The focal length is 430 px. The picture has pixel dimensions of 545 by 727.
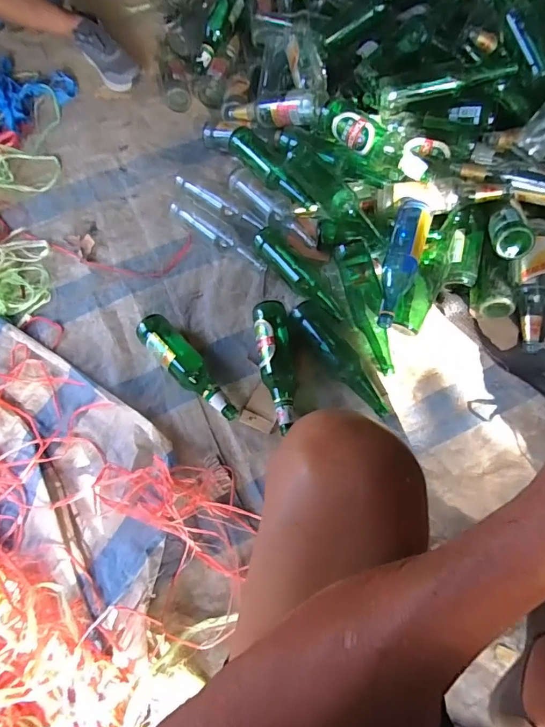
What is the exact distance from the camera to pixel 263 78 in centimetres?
120.7

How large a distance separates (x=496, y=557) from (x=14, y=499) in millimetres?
861

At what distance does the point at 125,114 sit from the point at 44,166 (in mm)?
284

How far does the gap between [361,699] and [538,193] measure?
1.015m

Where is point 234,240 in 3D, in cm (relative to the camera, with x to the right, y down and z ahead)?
(-8.7, -28.6, 99.3)

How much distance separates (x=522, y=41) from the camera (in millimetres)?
907

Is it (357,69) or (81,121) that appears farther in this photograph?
(81,121)

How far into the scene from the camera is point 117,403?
82.9cm

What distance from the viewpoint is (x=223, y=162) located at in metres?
1.123

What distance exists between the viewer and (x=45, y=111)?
1.277 meters

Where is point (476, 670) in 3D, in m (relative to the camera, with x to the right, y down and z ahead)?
(0.313, 0.471, 0.666)

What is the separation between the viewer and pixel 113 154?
1203 mm

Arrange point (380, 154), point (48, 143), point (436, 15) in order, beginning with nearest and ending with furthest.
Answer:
point (380, 154), point (436, 15), point (48, 143)

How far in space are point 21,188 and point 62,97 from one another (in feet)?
1.225

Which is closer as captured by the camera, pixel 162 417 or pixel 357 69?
pixel 162 417

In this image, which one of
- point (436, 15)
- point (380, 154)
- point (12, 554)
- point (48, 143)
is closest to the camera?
point (12, 554)

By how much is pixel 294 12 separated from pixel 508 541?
4.609 ft

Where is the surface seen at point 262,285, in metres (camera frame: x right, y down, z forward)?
(-0.022, -0.175, 0.968)

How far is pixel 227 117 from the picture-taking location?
113.1 cm

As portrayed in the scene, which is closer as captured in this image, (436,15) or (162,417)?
(162,417)

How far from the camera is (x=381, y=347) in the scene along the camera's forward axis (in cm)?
86.3

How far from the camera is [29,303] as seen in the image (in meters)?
0.996

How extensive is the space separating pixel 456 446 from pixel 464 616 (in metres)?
0.656
